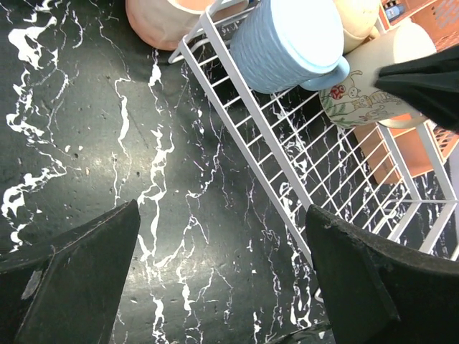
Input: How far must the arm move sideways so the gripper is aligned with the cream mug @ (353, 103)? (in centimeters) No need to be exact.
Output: right: 16
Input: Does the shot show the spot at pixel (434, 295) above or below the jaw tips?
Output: below
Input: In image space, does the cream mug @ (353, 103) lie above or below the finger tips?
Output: above
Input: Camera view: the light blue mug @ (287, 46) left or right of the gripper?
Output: right
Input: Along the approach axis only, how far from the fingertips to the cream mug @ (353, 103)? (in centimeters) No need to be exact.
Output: 22
